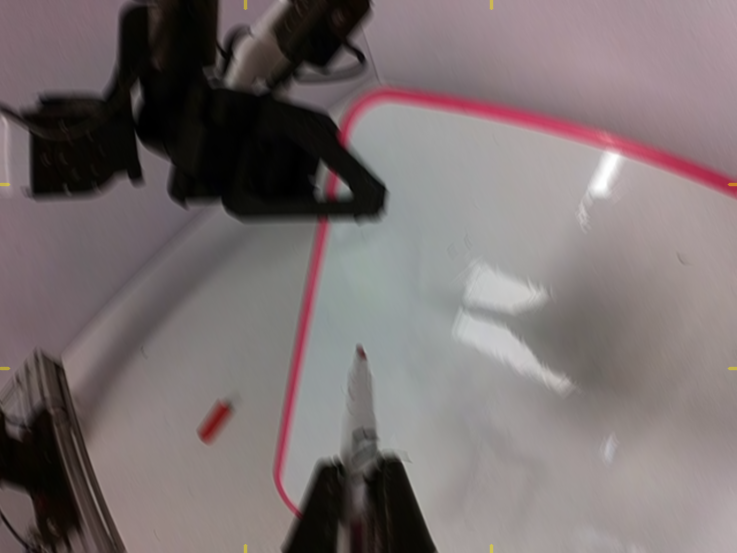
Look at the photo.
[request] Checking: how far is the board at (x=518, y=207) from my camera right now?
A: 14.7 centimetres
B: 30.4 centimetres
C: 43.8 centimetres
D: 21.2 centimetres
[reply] A
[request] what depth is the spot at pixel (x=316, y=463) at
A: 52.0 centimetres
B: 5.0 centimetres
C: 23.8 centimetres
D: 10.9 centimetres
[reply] C
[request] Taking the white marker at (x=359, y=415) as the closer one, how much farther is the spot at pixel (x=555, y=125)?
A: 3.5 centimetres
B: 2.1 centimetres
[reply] B
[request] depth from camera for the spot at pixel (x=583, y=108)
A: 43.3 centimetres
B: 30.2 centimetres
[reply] A
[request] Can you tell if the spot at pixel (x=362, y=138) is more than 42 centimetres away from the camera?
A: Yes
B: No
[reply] B
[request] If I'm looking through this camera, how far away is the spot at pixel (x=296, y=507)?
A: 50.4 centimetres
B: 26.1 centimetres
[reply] B
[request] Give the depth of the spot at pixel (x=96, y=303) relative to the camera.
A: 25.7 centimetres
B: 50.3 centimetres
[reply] B
